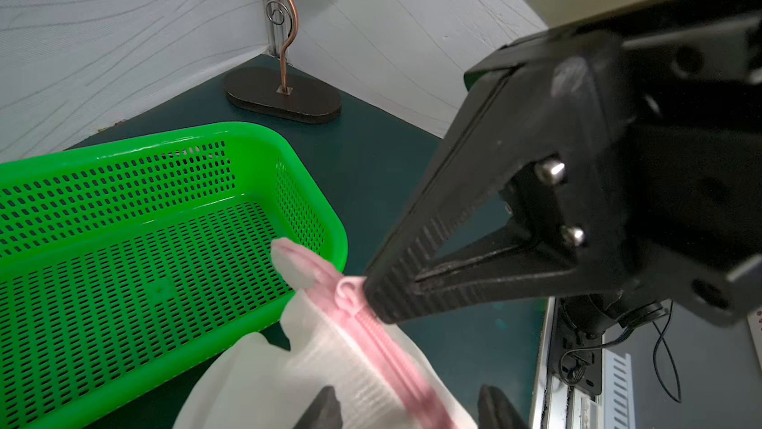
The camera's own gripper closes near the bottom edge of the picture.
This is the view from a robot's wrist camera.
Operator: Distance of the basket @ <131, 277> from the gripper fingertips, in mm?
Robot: about 405 millimetres
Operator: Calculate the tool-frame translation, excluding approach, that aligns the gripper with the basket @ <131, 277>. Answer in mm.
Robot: 318 millimetres left, 112 millimetres down
